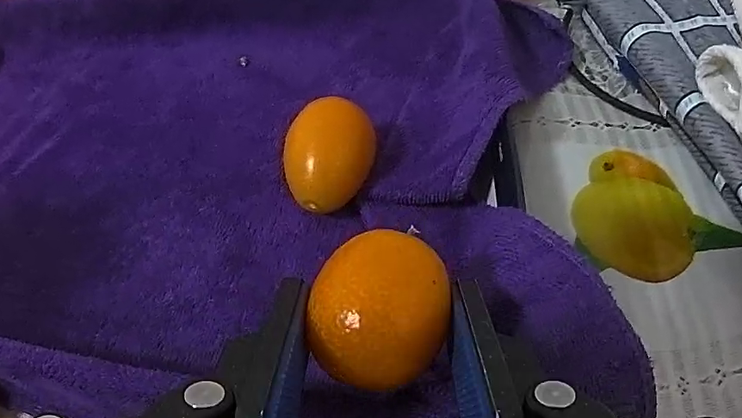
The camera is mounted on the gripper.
Question: Taking image rows numbered from the top, is the row of the oval kumquat seen at (x=328, y=155) minus the row of the lighter orange seen at (x=378, y=310) positive or negative?
Answer: Negative.

Question: Would the lighter orange seen at (x=378, y=310) need a longer hook than the oval kumquat seen at (x=328, y=155) to pull it in to the camera?
Answer: No.

